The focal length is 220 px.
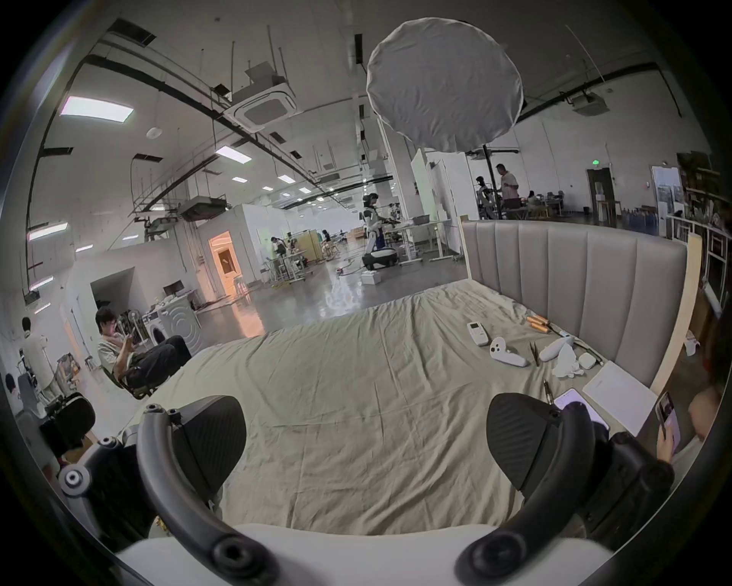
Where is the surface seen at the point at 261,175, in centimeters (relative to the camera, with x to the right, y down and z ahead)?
(-381.2, -428.7, 656.1)

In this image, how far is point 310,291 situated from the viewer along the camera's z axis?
4.365 m

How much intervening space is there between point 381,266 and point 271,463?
420.2 centimetres

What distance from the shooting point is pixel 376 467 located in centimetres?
36.2

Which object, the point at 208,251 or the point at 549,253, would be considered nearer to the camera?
the point at 549,253

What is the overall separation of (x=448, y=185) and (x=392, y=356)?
3.407 m

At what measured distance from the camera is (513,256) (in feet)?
2.432

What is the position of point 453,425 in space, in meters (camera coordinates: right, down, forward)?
(0.200, 0.303, 0.414)

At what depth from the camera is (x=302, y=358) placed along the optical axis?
0.877 metres

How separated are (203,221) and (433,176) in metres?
7.742

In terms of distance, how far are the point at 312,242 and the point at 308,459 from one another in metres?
7.055

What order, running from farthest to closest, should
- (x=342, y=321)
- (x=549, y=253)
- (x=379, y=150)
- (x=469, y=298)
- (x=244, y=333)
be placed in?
(x=379, y=150) > (x=244, y=333) > (x=342, y=321) > (x=469, y=298) > (x=549, y=253)

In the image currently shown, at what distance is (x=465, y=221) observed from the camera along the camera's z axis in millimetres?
1114

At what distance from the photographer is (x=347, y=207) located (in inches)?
279.55

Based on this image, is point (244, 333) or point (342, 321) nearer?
point (342, 321)

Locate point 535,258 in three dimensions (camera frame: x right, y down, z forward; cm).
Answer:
(60.2, -12.5, 61.2)

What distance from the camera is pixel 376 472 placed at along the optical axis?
351 millimetres

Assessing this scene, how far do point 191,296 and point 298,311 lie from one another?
568.3 cm

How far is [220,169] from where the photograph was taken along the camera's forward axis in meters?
5.593

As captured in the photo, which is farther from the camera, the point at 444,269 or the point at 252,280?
the point at 252,280

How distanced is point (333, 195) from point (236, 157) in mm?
3757

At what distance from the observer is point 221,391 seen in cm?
73.4

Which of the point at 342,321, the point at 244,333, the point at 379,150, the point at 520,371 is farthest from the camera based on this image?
the point at 379,150
